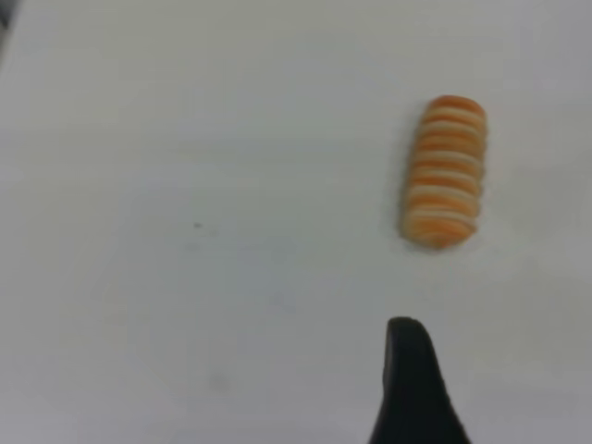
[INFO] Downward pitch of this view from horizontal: 64 deg
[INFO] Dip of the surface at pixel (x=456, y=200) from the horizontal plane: 5 deg
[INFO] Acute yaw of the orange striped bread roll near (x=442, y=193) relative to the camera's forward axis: 10 deg
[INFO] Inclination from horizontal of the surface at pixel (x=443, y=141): 17 deg
